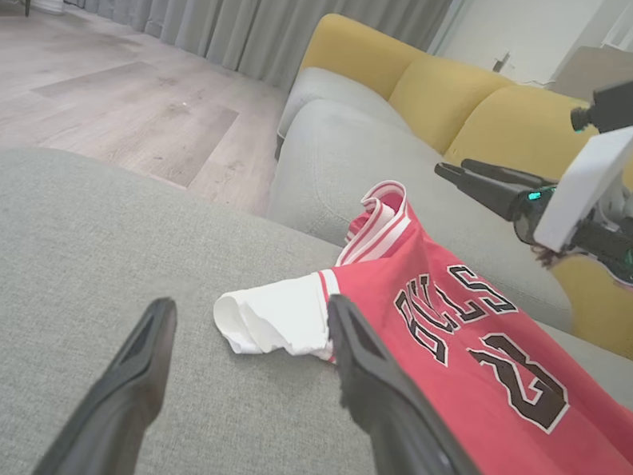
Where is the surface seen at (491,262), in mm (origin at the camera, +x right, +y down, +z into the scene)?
(303, 47, 742)

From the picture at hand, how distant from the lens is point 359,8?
3.42 metres

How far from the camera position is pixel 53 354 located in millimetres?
185

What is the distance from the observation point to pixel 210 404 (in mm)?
204

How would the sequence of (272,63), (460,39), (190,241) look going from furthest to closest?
1. (272,63)
2. (460,39)
3. (190,241)

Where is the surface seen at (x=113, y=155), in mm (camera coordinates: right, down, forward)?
(-658, -272, 1210)

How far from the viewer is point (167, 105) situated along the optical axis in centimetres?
188.1

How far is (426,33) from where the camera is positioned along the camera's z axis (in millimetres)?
3539

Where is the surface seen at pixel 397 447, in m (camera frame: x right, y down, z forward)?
(0.013, 0.035, 0.064)

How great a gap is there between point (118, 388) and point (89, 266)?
0.22 metres

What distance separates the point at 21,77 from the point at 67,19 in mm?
1683

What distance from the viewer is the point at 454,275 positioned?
40.8 centimetres

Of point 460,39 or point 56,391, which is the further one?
point 460,39

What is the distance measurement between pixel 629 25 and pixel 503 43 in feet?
2.38

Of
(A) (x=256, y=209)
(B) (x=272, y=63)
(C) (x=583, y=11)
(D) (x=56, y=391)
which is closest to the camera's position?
(D) (x=56, y=391)

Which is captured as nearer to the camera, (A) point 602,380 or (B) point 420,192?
(A) point 602,380

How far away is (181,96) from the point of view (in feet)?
7.00

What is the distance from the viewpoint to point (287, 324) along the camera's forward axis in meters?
0.25

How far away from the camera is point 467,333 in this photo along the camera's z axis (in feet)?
1.22

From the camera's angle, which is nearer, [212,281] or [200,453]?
[200,453]

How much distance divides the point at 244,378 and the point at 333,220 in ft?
1.51

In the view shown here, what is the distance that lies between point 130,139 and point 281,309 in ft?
4.46

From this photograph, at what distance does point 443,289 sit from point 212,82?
2.70 m
